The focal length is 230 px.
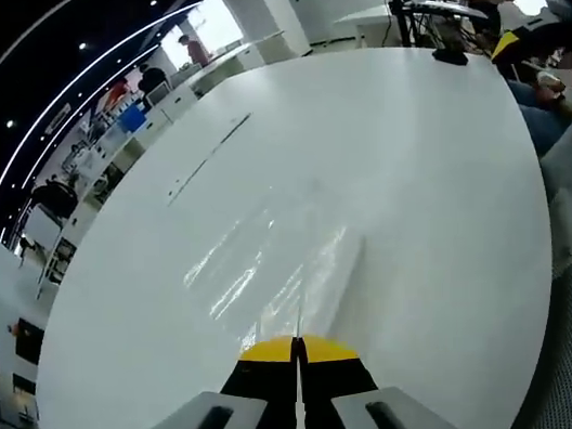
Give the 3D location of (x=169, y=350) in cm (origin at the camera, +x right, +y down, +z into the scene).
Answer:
(-15.0, 16.9, 22.6)

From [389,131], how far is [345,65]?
0.396 meters

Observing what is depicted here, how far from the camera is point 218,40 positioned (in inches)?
161.84

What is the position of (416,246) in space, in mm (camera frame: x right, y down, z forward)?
(121, 28, 186)

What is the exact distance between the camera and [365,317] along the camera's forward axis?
170 mm

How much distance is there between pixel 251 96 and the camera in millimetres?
649

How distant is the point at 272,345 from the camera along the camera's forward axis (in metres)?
0.093

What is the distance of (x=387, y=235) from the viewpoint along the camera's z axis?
20.7 centimetres

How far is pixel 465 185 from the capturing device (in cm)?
19.5

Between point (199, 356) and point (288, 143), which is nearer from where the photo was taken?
point (199, 356)

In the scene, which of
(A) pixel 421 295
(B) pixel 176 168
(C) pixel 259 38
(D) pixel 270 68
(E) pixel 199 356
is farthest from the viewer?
(C) pixel 259 38

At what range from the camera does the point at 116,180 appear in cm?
279.8

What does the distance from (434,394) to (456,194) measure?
19.6 centimetres

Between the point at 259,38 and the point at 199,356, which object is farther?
the point at 259,38

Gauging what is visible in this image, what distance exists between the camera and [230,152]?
1.482 ft

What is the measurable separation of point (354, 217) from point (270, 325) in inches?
5.48

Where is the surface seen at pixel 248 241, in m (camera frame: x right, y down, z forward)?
(-0.046, 0.032, 0.279)

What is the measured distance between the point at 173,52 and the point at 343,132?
6.153m

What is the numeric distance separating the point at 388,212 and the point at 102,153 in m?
2.586

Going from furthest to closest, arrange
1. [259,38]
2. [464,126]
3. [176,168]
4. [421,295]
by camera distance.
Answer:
[259,38], [176,168], [464,126], [421,295]

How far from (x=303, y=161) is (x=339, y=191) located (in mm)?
88

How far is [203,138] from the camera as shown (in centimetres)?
59.5

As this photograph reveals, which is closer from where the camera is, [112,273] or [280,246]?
[280,246]
